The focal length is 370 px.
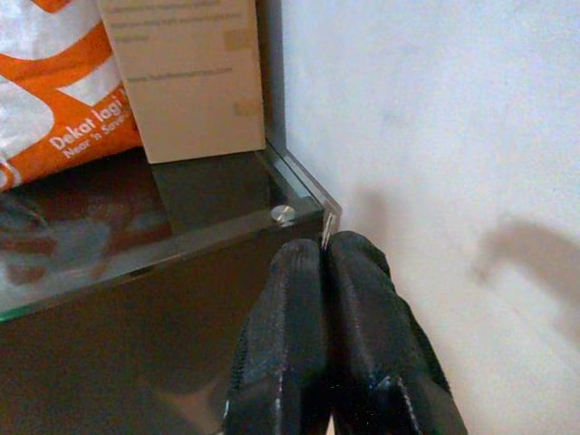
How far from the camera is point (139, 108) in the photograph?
1.560ft

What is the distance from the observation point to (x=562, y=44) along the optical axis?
0.636 feet

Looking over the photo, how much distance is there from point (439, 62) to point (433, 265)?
176 millimetres

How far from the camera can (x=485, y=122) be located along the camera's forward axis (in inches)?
9.76

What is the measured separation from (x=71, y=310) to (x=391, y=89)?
0.386m

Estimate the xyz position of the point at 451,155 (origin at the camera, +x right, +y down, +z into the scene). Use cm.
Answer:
(12.8, -4.6, 28.3)

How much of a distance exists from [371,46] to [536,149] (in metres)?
0.174

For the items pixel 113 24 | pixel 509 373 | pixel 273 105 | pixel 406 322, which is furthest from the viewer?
pixel 273 105

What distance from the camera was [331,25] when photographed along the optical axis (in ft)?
1.238

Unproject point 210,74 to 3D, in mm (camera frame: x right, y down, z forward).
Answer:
(-98, -179, 466)

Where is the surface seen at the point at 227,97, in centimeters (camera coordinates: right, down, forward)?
(-8.0, -15.8, 49.0)

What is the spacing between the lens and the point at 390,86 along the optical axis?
12.76 inches

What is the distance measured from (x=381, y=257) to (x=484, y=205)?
0.219 meters

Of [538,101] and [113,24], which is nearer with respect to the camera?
[538,101]

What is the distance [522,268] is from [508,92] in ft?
0.396

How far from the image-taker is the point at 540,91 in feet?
0.689

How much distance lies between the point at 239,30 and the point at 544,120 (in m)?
0.353

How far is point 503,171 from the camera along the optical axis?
0.809ft

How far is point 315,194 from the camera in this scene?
47.2cm

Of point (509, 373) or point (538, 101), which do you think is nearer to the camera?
point (538, 101)

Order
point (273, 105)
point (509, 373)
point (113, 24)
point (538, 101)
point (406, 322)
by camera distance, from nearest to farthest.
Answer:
point (406, 322) → point (538, 101) → point (509, 373) → point (113, 24) → point (273, 105)

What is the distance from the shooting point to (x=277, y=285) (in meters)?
0.072

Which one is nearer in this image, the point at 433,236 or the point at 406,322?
the point at 406,322
